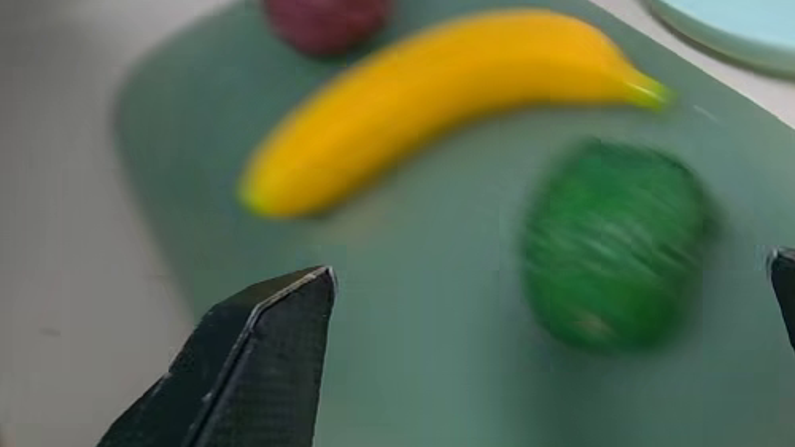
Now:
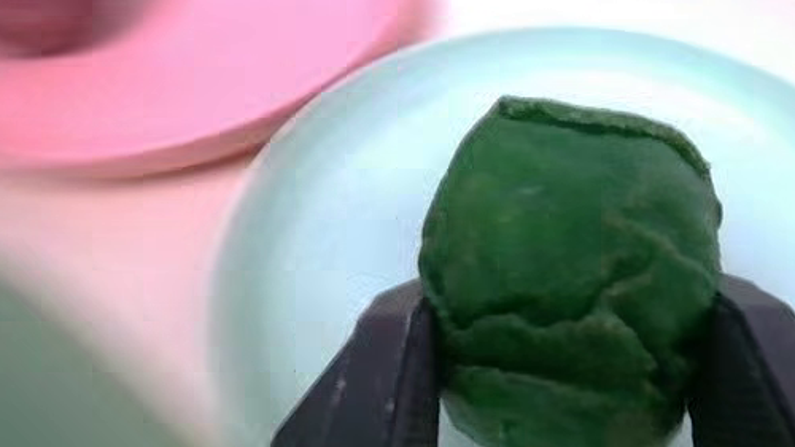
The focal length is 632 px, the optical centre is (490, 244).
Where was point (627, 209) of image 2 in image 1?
moved
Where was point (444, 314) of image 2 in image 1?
on the gripper
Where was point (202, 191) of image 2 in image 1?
out of view
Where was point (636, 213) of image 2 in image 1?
moved
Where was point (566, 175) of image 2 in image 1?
moved
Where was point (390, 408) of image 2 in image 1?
on the gripper
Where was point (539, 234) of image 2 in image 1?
moved
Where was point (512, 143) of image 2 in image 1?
moved
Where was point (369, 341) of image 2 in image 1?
on the gripper
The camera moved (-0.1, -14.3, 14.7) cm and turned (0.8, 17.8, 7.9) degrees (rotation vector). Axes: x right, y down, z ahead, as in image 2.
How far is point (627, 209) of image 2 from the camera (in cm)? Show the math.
Match in image 1: it moved, so can't triangulate
Estimated depth ~ 7.7 cm
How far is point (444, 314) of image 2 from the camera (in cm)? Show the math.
Match in image 1: it moves with the camera, so can't triangulate
Estimated depth ~ 8.1 cm
